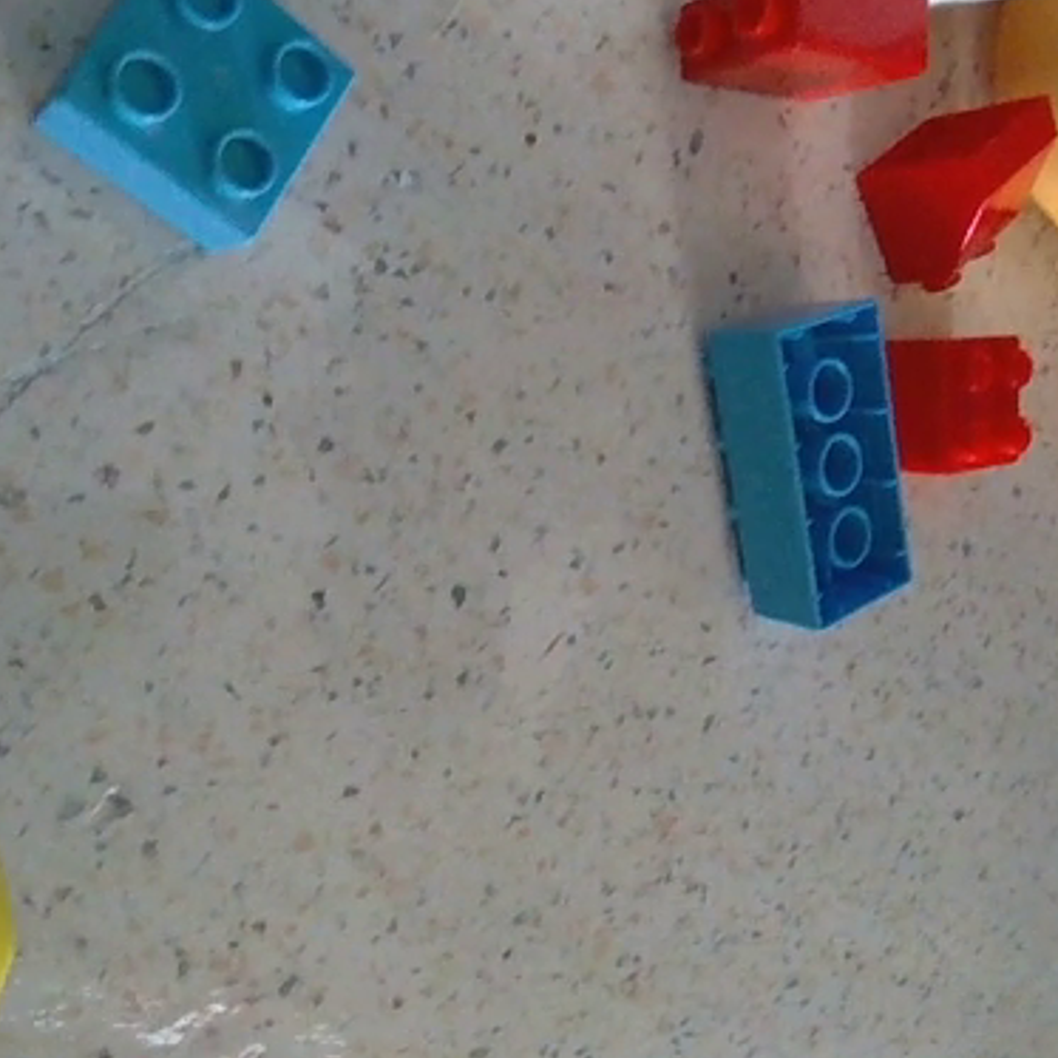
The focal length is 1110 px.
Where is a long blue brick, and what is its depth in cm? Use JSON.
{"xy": [809, 460], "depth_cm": 22.6}
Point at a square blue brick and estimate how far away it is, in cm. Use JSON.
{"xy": [197, 83], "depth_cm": 15.1}
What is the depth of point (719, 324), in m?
0.24
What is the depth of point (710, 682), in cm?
24.4
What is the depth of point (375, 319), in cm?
19.1
